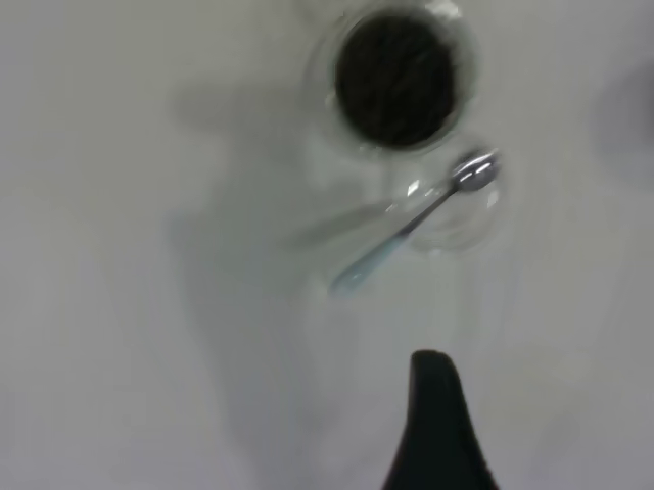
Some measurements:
Q1. At what distance from the camera does pixel x=316, y=348 appear? [cm] Round it.
A1. about 47 cm

Q2. please estimate depth for pixel x=265, y=293
[cm] Round it.
A2. about 46 cm

Q3. Tell me how far it is between pixel x=628, y=310 and pixel x=316, y=348. [cm] Round it.
A3. about 24 cm

Q4. how far apart pixel x=265, y=293 and pixel x=379, y=40
[cm] Round it.
A4. about 20 cm

Q5. Pixel x=628, y=310 is how far from the camera? [cm] Round it.
A5. about 48 cm

Q6. Between pixel x=379, y=40 and pixel x=318, y=413, which is further from where the shot was taken?
A6. pixel x=318, y=413

